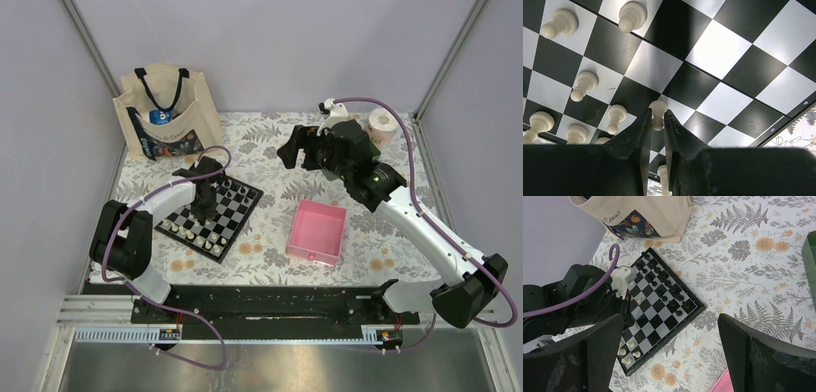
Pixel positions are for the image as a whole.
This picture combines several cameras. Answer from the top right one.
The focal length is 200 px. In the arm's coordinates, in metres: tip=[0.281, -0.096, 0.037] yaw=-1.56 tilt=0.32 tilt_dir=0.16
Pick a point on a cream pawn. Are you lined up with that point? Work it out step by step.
Cream pawn: pixel (658, 108)
Where the gripper would land: (657, 112)
Gap right in the picture ~ 0.001 m
Gap up in the picture ~ 0.002 m
Picture right, in the arm's axes = (cos(yaw), sin(yaw)) = (cos(-1.56), sin(-1.56)) = (0.011, -1.000)
Picture up, in the arm's axes = (-sin(yaw), cos(yaw)) = (1.000, 0.011)
Move = gap right * picture right + gap up * picture up = 0.001 * (0.011, -1.000) + 0.002 * (1.000, 0.011) = (0.002, -0.001) m
New position = tip + move = (0.281, -0.096) + (0.002, -0.001) = (0.283, -0.097) m
Distance to move = sqrt(0.002**2 + (-0.001)**2) = 0.002 m
Lined up (within 0.02 m)? 0.002 < 0.02, so yes
